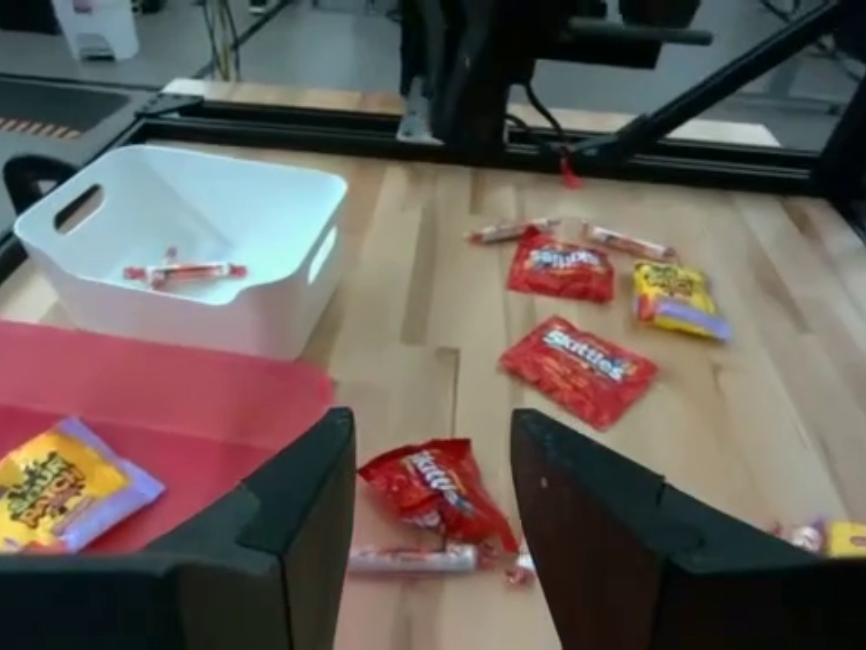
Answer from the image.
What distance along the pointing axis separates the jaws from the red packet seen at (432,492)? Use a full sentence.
Along the gripper's pointing direction, the red packet seen at (432,492) lies ahead of the fingertips by 163 mm.
